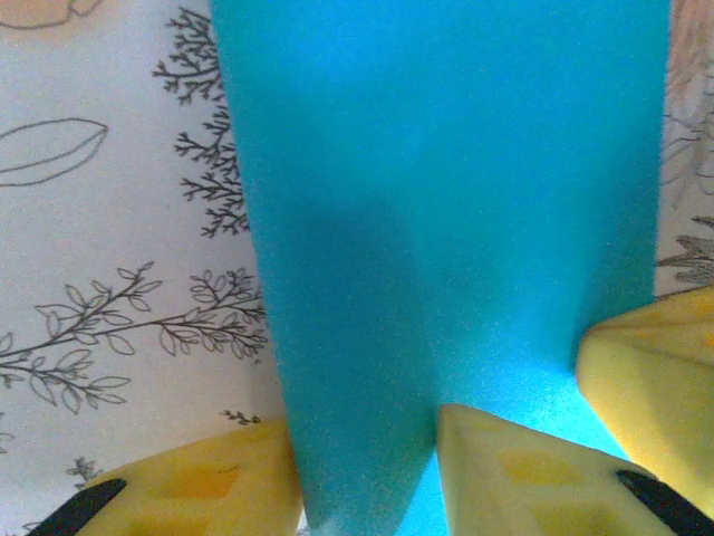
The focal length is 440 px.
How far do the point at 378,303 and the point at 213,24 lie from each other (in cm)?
5.4

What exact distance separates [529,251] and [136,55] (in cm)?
7.9

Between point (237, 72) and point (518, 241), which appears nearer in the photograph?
point (237, 72)

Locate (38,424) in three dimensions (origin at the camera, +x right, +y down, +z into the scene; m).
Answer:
(-0.058, 0.028, 0.078)

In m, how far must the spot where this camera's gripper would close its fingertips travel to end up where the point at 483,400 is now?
0.03

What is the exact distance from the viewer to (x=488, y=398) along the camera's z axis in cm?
9.6

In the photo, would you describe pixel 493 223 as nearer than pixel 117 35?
No

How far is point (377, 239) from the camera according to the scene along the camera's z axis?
0.08 meters

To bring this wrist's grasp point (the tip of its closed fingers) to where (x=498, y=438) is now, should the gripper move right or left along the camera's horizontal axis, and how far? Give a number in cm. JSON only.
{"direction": "right", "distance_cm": 2.2}

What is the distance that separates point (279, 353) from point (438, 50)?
61 millimetres

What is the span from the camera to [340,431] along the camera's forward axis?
3.38 inches

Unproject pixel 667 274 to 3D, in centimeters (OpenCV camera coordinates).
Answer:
(7.4, 0.1, 10.3)

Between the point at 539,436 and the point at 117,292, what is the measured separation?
0.253 feet

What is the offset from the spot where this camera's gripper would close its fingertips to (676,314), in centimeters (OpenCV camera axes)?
(6.7, -2.4, 0.0)

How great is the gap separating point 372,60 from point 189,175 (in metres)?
0.04

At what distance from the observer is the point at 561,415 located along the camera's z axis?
10.3 centimetres

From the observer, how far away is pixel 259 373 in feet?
0.28

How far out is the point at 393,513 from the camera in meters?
0.10

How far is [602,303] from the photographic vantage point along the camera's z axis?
0.324 ft

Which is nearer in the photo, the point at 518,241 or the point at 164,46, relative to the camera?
the point at 164,46

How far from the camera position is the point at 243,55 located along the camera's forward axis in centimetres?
6.8

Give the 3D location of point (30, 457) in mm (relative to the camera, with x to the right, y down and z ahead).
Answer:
(-60, 34, 79)

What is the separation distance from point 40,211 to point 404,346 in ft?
0.22

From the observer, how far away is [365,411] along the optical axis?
0.09 metres
